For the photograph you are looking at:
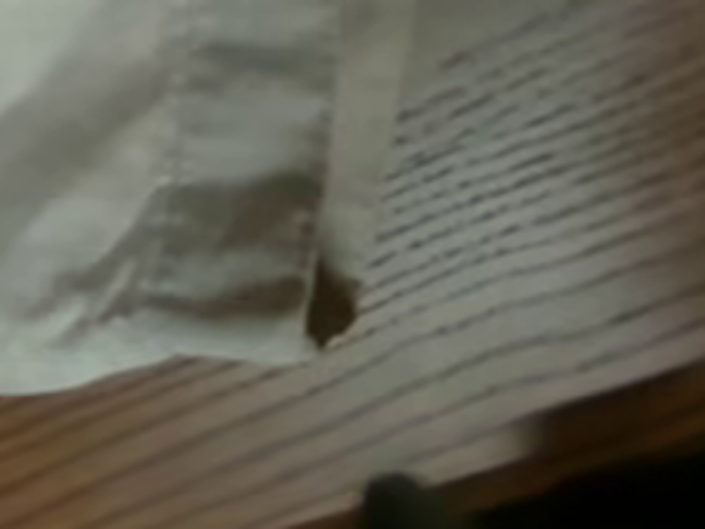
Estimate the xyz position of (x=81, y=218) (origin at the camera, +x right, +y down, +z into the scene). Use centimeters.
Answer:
(-4.7, -0.8, 17.1)

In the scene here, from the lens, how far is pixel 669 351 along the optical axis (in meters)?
0.216

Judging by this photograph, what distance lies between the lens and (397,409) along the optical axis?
224mm

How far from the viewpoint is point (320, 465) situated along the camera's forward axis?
9.13 inches

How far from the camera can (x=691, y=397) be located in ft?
0.671

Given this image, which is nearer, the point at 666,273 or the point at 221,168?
the point at 221,168

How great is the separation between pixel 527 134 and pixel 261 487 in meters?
0.101

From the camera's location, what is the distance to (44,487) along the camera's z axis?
23.6 cm

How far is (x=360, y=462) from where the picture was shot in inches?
9.11

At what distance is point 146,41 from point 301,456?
0.332 feet

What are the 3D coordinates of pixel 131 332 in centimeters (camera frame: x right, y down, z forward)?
(-3.8, 1.2, 17.1)

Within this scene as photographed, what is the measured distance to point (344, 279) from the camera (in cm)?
19.9

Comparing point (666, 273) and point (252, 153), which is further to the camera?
point (666, 273)

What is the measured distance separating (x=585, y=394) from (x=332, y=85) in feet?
0.283

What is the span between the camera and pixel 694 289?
8.22 inches

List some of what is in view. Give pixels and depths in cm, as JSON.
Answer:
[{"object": "hem", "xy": [239, 162], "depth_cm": 17.0}]

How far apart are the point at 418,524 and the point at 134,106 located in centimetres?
11.7
